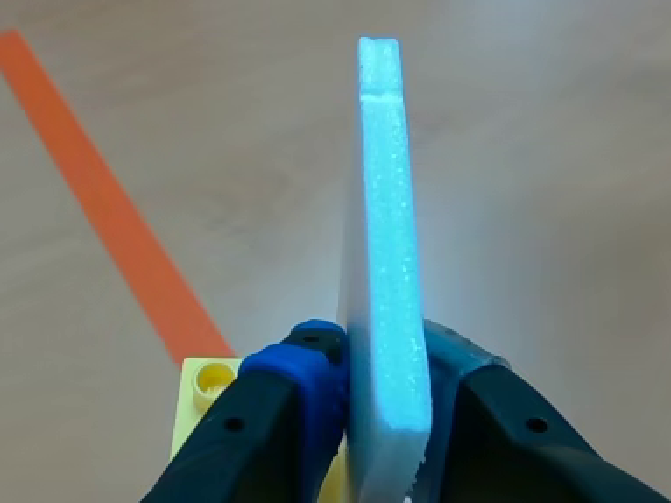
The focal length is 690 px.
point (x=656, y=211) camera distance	291 mm.
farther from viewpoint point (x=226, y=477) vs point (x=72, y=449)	Point (x=72, y=449).
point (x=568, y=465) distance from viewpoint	78 mm.
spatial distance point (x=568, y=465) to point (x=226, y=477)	40 mm.
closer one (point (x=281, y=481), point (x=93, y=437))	Point (x=281, y=481).
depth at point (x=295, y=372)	103 mm.
